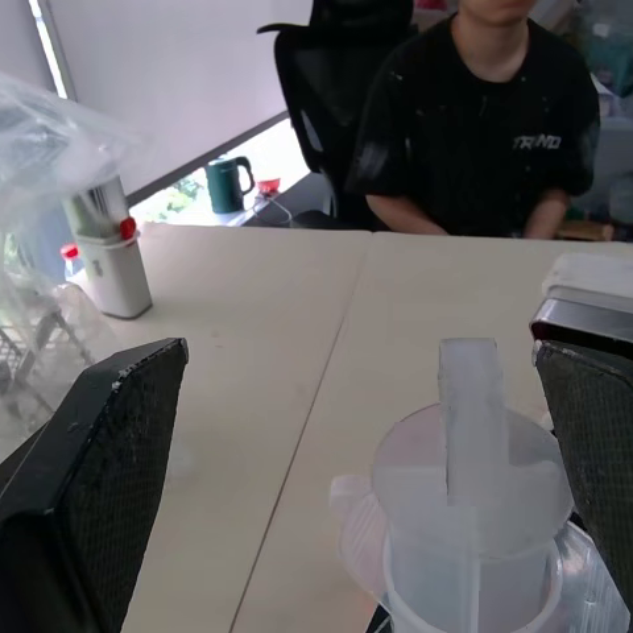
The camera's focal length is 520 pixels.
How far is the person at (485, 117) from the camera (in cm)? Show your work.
Actual span ≈ 47.1 cm
Endpoints: (363, 112), (599, 122)
Span in pixels = √((599 - 363)² + (122 - 112)²) = 236 px
Depth = focal length × actual span / span in pixels = 520 × 47.1 / 236 = 103.8 cm
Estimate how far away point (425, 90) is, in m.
0.96
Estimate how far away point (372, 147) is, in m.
1.03
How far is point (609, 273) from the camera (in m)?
0.15
